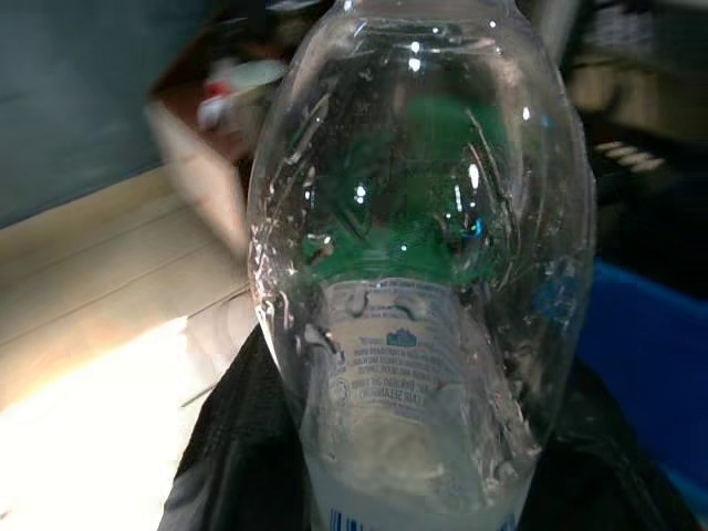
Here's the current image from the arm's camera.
sensor-to-point at 111,437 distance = 84.4 centimetres
est. distance the point at 120,505 to the point at 196,310 = 42.3 centimetres
estimated 3D distance, the point at 76,427 to the point at 183,346 = 24.1 centimetres
camera depth of the point at 183,346 = 98.6 centimetres
distance from camera to the point at 256,79 = 84.1 centimetres
